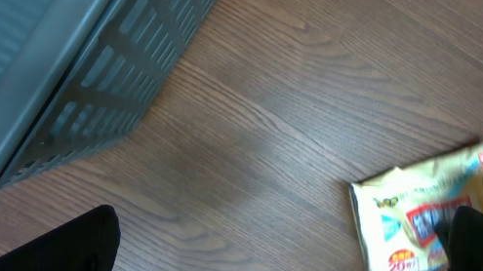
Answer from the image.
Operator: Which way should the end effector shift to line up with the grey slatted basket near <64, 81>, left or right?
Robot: left
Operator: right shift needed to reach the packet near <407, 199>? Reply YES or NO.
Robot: YES
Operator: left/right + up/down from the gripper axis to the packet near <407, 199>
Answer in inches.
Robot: right by 6.4 inches; down by 8.0 inches
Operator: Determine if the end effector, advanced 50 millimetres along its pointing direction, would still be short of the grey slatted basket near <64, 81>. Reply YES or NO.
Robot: YES
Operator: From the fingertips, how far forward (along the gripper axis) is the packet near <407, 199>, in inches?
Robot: 9.4 inches
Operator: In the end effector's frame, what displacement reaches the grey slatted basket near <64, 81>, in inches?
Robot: left by 3.8 inches; up by 0.8 inches; forward by 2.5 inches
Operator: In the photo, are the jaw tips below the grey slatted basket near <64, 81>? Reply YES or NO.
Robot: YES
